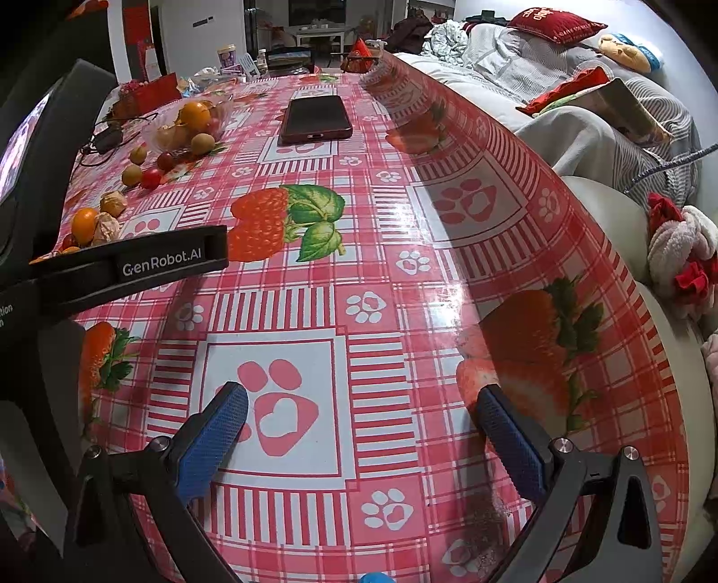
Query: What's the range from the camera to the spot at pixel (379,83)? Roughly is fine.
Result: The depth is 37 cm.
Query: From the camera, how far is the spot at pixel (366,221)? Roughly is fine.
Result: Depth: 17 cm.
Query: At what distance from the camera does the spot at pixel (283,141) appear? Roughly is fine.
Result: About 24 cm from the camera.
